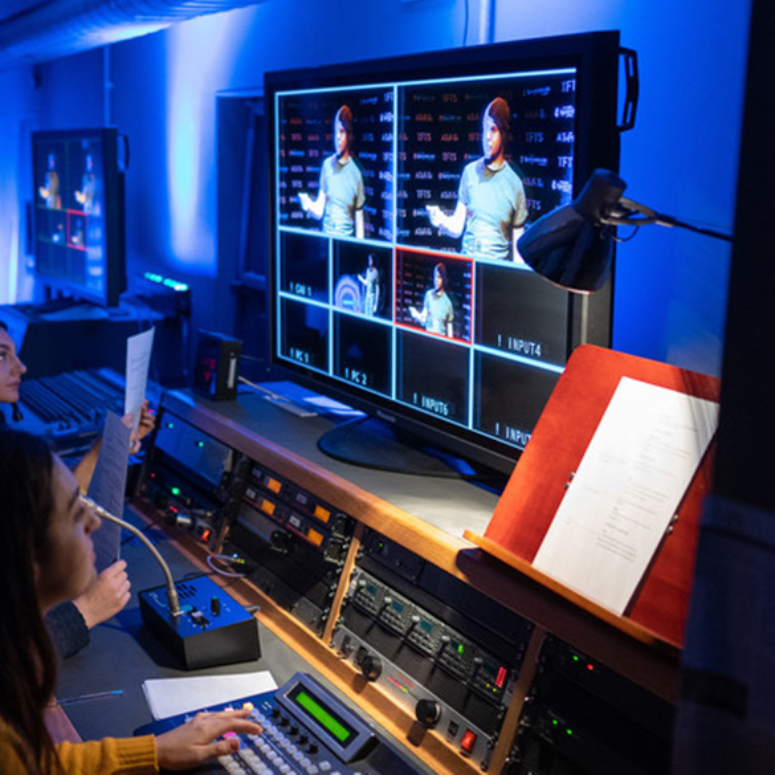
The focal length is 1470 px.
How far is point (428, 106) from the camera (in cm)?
231.9
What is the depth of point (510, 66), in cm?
213.3
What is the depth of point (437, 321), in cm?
238.2
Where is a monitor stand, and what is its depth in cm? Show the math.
Position in the image: (388, 451)
Opposite edges: (322, 433), (476, 474)
Apparent size = sqrt((476 - 322)^2 + (474 - 433)^2) = 159 px
True size: about 27.4 cm
Distance from the camera = focal length * true size / apparent size = 1470 * 27.4 / 159 = 253.3 cm
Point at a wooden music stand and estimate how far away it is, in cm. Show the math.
Position in the image: (567, 456)
Opposite edges: (576, 351), (631, 635)
Apparent size = sqrt((631 - 576)^2 + (635 - 351)^2) = 289 px
True size: about 38.3 cm
Distance from the camera = focal length * true size / apparent size = 1470 * 38.3 / 289 = 194.8 cm
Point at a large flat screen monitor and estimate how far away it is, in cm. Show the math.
Position in the image: (435, 235)
Opposite edges: (388, 464), (473, 47)
Apparent size = sqrt((473 - 388)^2 + (464 - 47)^2) = 426 px
True size: about 68.1 cm
Distance from the camera = focal length * true size / apparent size = 1470 * 68.1 / 426 = 235.0 cm
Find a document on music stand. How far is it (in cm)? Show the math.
Position in the image: (625, 490)
Opposite edges: (575, 590), (677, 394)
Apparent size = sqrt((677 - 575)^2 + (590 - 394)^2) = 221 px
True size: about 27.8 cm
Distance from the camera = focal length * true size / apparent size = 1470 * 27.8 / 221 = 184.9 cm
